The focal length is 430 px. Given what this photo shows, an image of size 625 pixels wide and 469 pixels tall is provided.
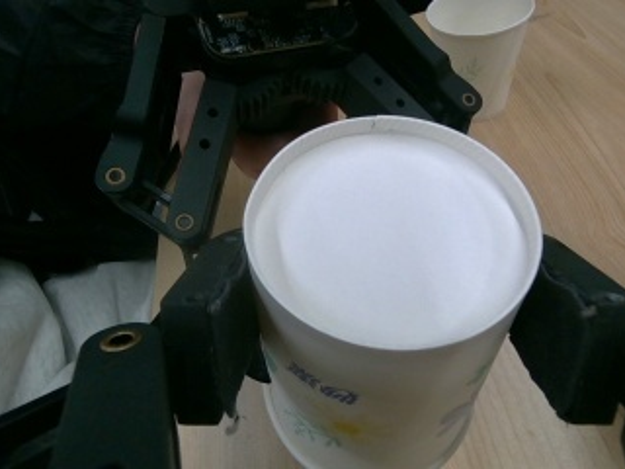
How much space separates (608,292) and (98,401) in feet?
0.26

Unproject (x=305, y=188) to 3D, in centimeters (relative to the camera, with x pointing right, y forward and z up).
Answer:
(-0.1, 8.7, 0.9)

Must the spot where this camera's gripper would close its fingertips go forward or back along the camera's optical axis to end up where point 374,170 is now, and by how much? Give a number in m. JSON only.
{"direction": "back", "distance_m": 0.023}

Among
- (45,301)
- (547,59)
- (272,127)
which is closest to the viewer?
(272,127)

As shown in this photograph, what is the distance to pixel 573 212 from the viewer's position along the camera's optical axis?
0.866 feet

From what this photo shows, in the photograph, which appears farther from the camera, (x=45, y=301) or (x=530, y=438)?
(x=45, y=301)

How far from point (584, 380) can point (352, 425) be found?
0.04 metres

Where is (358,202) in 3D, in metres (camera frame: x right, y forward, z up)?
(0.009, 0.085, 0.007)

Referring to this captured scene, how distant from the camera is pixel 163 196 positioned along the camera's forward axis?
13.1 cm

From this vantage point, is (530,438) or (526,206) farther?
(530,438)

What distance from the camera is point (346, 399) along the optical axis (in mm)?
77

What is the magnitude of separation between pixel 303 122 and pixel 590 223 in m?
0.20

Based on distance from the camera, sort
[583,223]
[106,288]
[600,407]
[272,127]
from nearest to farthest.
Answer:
1. [600,407]
2. [272,127]
3. [583,223]
4. [106,288]

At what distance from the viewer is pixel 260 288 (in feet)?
0.25

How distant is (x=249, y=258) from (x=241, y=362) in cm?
2.1

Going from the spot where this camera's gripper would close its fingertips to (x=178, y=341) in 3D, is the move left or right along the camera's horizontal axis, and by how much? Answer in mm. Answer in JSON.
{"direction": "left", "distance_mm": 39}

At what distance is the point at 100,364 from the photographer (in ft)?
0.21

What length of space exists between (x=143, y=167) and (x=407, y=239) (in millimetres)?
90

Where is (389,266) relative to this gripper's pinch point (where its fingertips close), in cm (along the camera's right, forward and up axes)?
(-0.3, -3.4, 0.2)

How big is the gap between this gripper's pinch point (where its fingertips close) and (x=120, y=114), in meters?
0.09

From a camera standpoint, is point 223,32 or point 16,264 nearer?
point 223,32

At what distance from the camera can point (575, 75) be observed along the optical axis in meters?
0.34

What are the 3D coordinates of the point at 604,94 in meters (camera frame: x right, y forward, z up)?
(0.232, 0.318, 0.111)

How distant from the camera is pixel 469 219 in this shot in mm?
81

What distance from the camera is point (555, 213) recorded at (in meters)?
0.27

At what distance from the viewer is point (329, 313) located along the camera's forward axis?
7.3 centimetres

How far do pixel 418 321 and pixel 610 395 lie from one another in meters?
0.04
